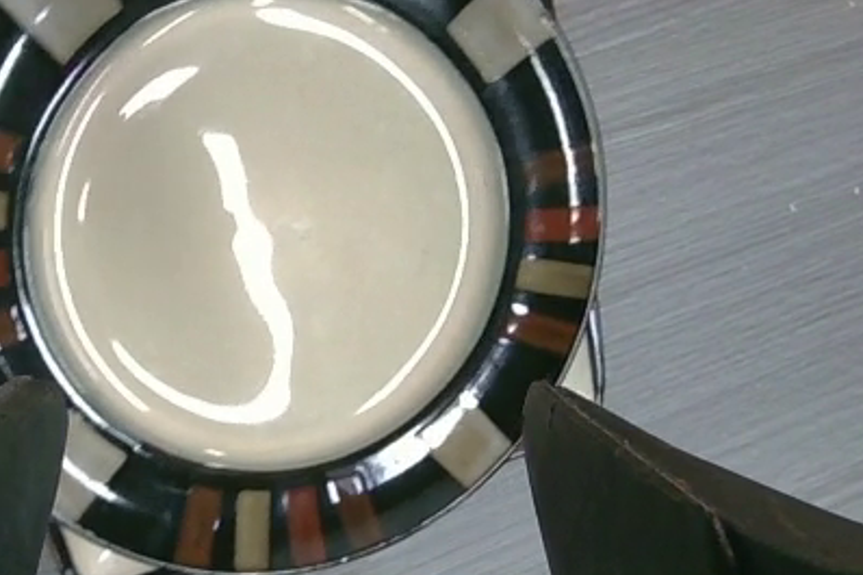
The round dark-rimmed plate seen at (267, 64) appears at a camera distance of 10.5 in.
The sideways correction needed to align the end effector with the round dark-rimmed plate is 0.3 in left.
